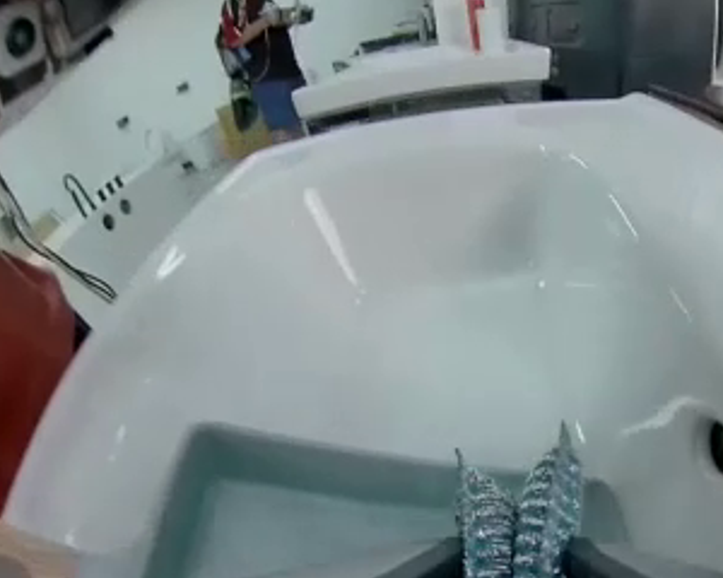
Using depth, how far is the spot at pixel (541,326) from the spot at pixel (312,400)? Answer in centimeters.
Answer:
16.2 cm.
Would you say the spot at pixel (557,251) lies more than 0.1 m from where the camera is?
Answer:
Yes.
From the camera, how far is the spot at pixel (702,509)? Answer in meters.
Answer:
0.069 m.
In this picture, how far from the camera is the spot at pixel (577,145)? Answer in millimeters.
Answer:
224 mm.
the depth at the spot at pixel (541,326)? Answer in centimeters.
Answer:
22.8 cm.
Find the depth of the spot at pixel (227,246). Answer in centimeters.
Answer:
27.0 cm.
